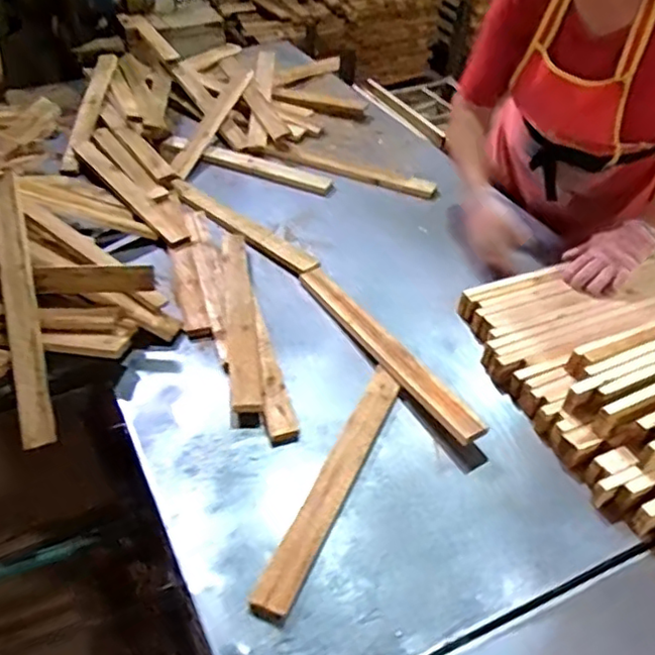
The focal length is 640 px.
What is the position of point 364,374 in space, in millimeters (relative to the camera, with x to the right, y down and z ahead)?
(61, 79, 1070)

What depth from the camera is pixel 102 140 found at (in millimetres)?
1686

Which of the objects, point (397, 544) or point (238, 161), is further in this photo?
point (238, 161)

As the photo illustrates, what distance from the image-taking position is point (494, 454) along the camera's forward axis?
0.986 meters

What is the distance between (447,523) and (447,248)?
683 mm

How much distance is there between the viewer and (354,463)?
3.122 feet

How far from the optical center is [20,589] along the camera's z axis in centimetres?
144.8

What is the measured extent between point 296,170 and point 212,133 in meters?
0.263

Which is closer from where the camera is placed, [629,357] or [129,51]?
[629,357]

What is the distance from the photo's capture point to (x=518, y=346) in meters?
1.097

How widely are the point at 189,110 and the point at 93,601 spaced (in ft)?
4.345

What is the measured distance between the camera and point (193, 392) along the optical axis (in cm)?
104.7

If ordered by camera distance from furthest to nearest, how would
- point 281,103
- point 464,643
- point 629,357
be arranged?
1. point 281,103
2. point 629,357
3. point 464,643

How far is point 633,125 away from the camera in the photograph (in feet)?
4.026

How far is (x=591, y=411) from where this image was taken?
3.192ft

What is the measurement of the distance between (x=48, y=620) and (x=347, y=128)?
144.5 cm

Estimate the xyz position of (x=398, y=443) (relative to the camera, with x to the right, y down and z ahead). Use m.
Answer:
(0.108, 0.180, 0.999)

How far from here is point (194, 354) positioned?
1112 mm

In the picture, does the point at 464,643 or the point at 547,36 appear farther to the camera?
the point at 547,36

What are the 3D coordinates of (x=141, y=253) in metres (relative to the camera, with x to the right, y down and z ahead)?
(-0.391, -0.155, 1.312)

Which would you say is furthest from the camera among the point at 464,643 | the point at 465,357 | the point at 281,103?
the point at 281,103

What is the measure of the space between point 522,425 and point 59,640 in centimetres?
110.7

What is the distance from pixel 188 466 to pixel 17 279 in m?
0.449
